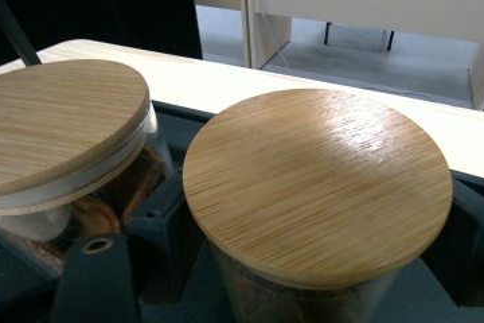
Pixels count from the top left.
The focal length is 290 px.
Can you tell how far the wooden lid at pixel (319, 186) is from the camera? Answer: 5.9 cm
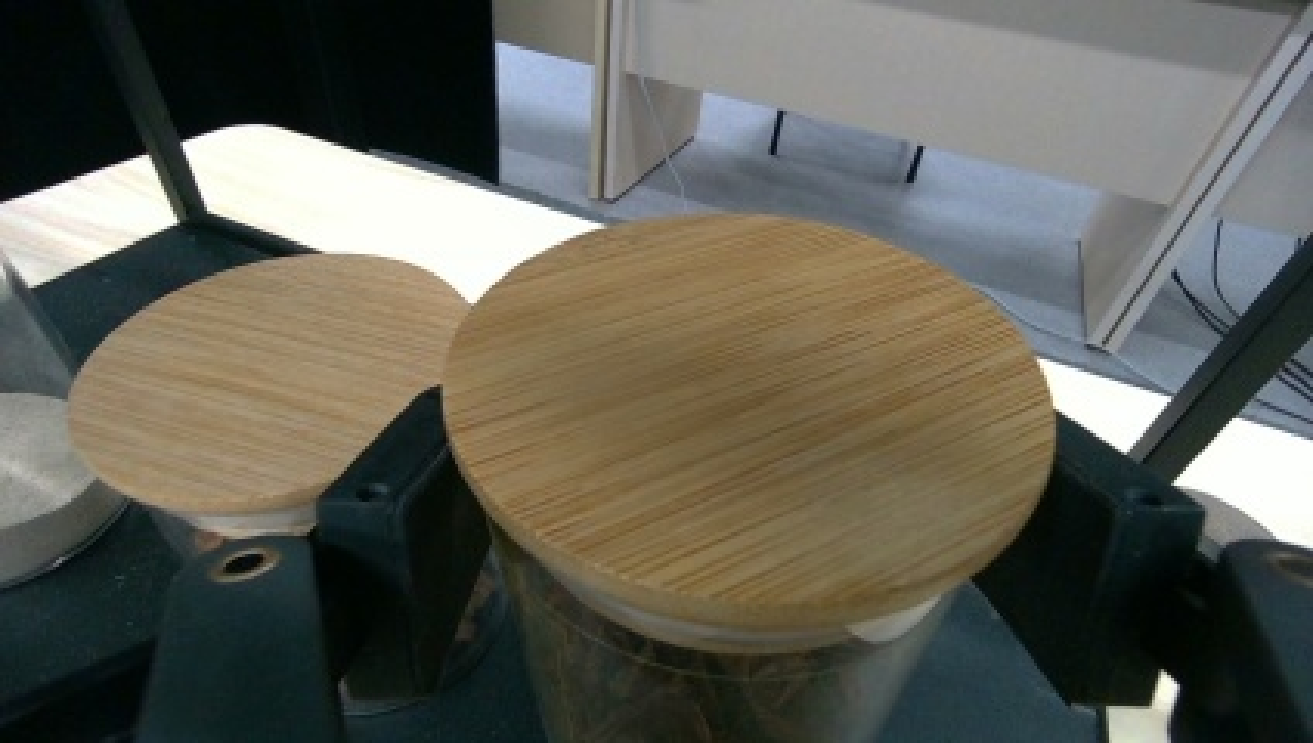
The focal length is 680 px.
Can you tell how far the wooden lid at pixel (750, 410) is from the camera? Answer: 6.1 cm
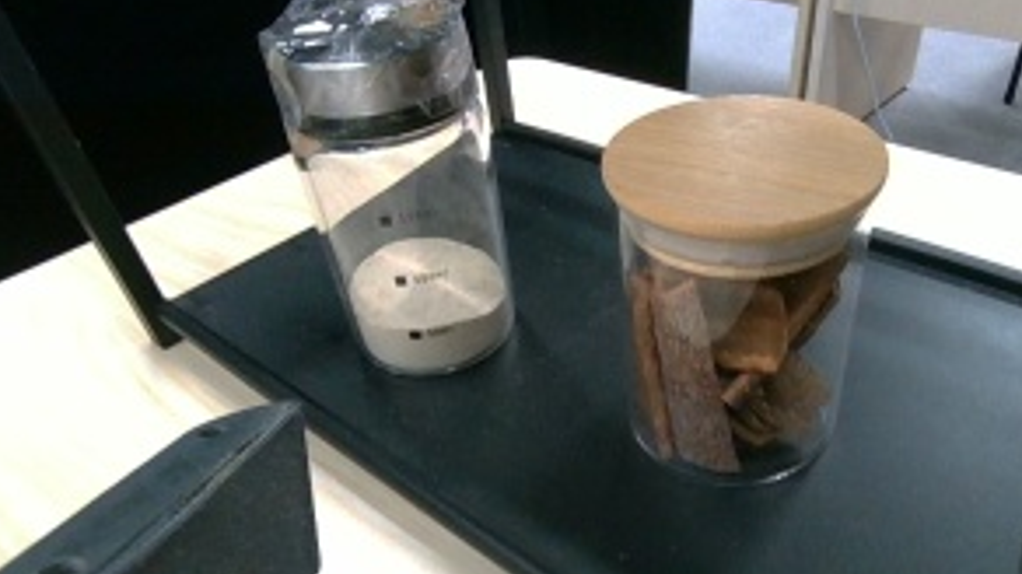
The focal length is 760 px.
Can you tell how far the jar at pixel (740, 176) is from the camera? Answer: 17.3 cm
